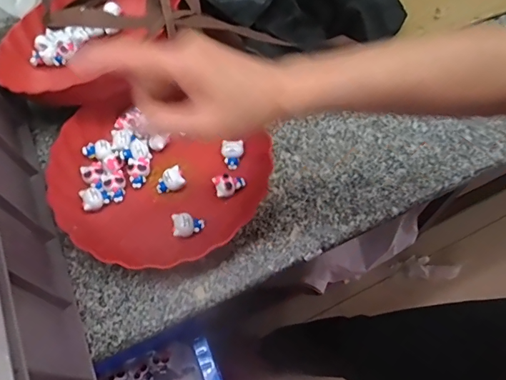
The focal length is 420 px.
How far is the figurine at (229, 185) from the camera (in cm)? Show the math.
Edges: (212, 183), (246, 183)
Real size ≈ 3.9 cm
Size in the image = 246 − 212 = 34 px
Depth = focal length × real size / size in the image = 420 × 3.9 / 34 = 48.2 cm
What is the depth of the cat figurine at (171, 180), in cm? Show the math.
Edges: (156, 189), (183, 176)
Real size ≈ 3.5 cm
Size in the image = √((183 − 156)² + (189 − 176)²) = 30 px
Depth = focal length × real size / size in the image = 420 × 3.5 / 30 = 49.0 cm
